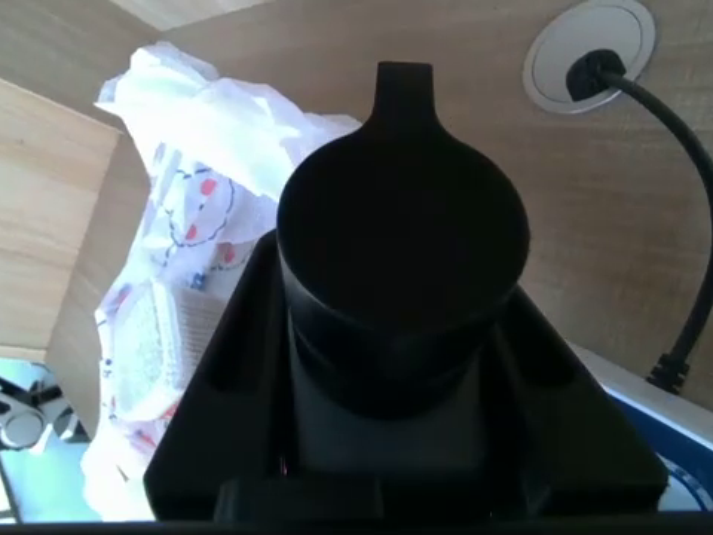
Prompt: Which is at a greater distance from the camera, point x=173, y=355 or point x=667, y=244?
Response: Point x=173, y=355 sits farther back.

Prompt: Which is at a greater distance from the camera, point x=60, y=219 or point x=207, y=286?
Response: Point x=60, y=219 sits farther back.

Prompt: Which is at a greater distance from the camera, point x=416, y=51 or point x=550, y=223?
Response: Point x=416, y=51 sits farther back.

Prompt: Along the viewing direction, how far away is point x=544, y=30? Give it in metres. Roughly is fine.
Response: Approximately 0.26 m.

